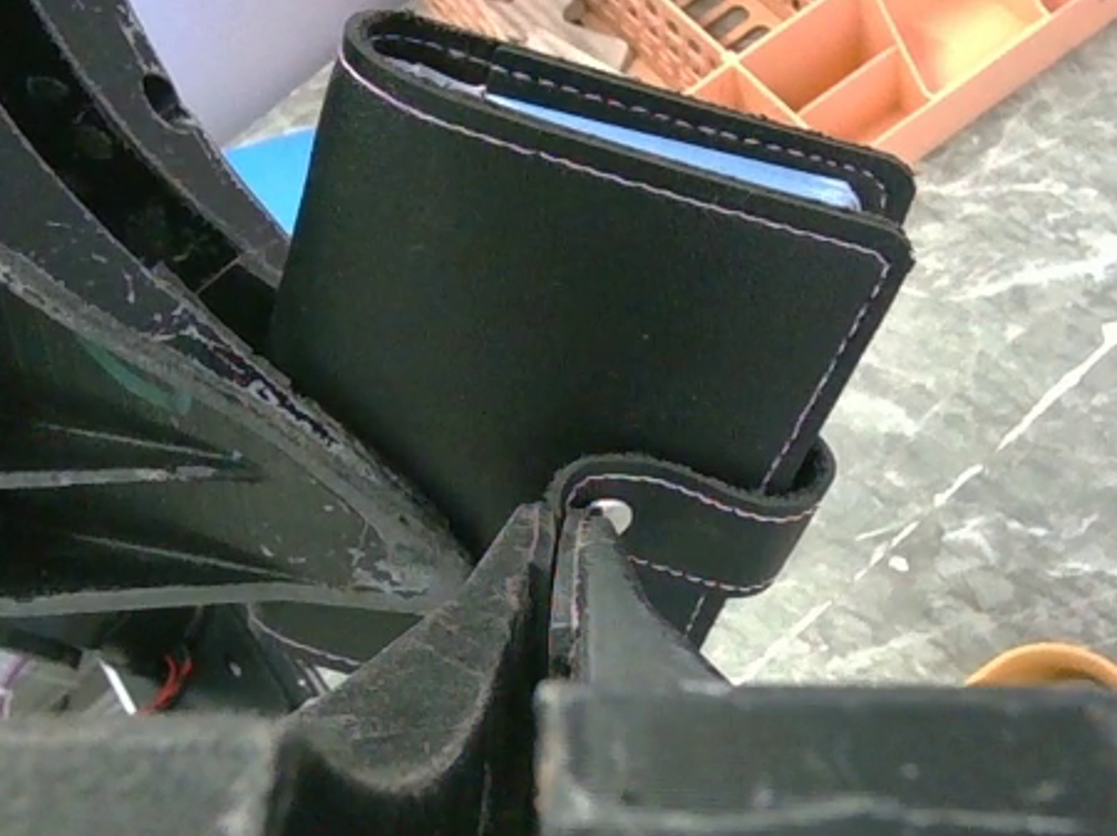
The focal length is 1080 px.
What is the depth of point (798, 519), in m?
0.150
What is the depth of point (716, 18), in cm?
67.2
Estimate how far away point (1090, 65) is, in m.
0.603
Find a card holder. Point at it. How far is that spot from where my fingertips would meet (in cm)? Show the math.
Where the fingertips would meet: at (565, 540), depth ~ 14.9 cm
Card holder: at (592, 284), depth ~ 13.3 cm
Ahead = object depth - fingertip depth = 13.3 - 14.9 = -1.6 cm
Right of the fingertips ~ 0.4 cm
Down from the fingertips ~ -3.3 cm
Total distance = sqrt(ahead**2 + right**2 + down**2) = sqrt((-1.6)**2 + 0.4**2 + (-3.3)**2) = 3.7 cm
